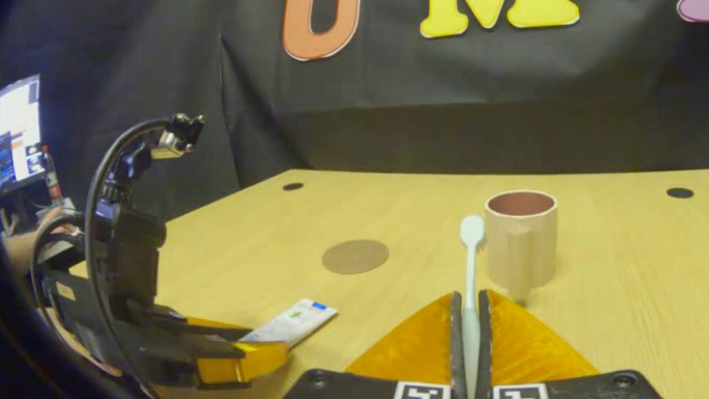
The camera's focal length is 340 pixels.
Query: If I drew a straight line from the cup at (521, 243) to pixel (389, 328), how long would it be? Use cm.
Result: 15.9 centimeters
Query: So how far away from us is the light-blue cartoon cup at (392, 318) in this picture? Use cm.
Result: Light-blue cartoon cup not found
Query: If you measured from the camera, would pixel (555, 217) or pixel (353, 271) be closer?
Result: Pixel (555, 217)
